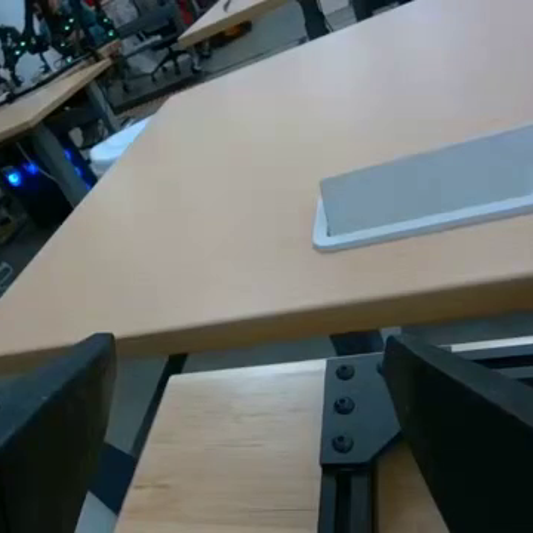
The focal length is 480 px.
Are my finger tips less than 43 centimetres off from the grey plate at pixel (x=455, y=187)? yes
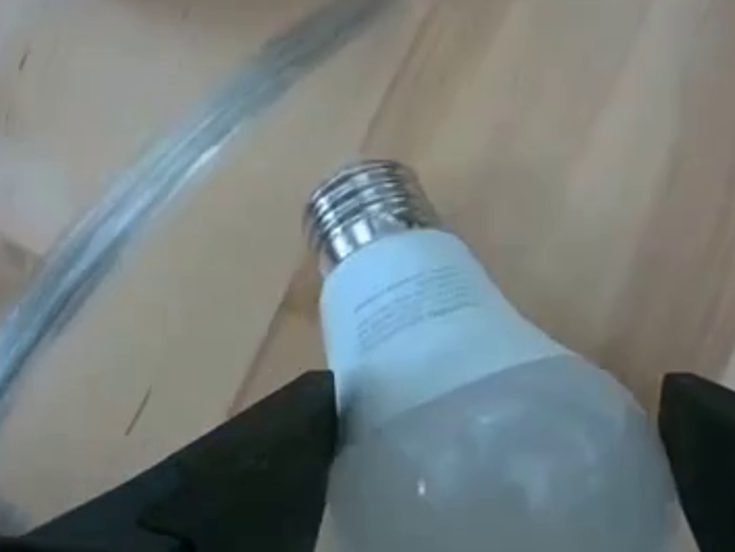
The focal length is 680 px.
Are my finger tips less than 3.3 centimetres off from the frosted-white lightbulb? yes
